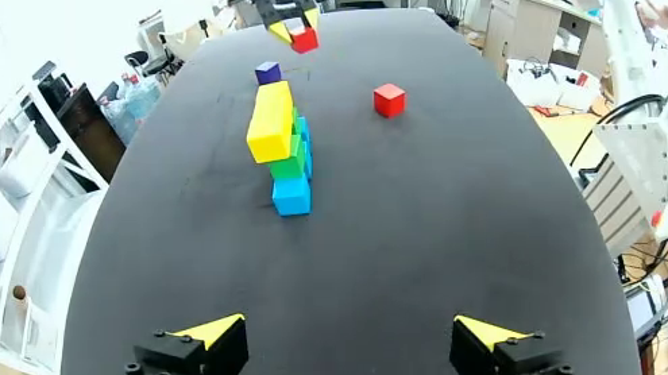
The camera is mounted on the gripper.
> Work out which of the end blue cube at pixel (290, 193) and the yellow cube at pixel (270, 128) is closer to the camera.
the yellow cube
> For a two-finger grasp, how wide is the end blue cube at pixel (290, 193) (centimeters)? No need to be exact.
3 centimeters
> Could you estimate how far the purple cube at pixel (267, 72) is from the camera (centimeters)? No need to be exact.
41 centimeters
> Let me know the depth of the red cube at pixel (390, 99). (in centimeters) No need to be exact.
33 centimeters
